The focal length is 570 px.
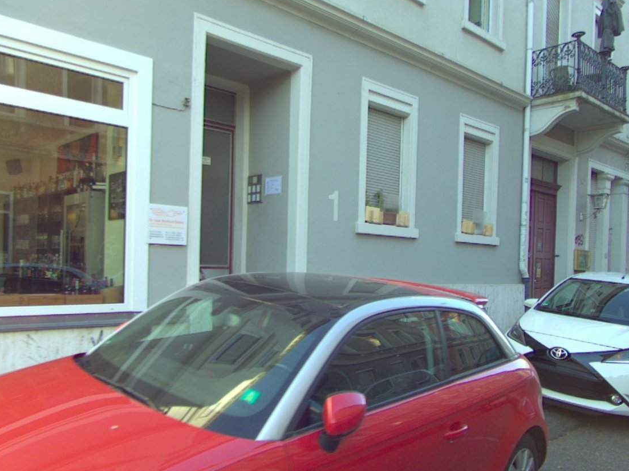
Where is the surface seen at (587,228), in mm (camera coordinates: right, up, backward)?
(6250, 133, -14096)

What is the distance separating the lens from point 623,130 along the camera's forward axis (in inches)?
618

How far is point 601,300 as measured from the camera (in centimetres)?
779

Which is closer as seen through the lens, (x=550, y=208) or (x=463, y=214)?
(x=463, y=214)

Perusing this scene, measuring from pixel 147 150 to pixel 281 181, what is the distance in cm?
227

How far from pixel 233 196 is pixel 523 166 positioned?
6382mm

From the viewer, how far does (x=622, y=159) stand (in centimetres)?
1573

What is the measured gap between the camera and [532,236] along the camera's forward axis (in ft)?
39.9

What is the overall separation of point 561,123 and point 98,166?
10.3 m

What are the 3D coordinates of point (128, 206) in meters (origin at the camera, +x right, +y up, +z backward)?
(-1.86, 0.28, -5.46)

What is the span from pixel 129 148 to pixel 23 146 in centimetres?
518

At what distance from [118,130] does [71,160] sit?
291cm

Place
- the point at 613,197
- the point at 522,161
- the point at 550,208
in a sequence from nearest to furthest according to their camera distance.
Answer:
1. the point at 522,161
2. the point at 550,208
3. the point at 613,197

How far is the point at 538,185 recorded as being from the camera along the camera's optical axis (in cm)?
1294

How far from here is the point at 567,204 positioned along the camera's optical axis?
44.8ft

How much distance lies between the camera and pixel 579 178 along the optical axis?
13.8 meters

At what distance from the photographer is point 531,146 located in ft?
38.5

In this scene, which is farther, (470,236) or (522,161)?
(522,161)

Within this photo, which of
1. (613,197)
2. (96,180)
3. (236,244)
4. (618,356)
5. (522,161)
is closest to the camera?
(618,356)

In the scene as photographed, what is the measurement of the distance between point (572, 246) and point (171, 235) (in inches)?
416

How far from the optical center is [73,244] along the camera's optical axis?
21.3ft

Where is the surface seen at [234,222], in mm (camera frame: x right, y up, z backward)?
(-1160, 180, -8001)

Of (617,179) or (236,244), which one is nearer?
(236,244)
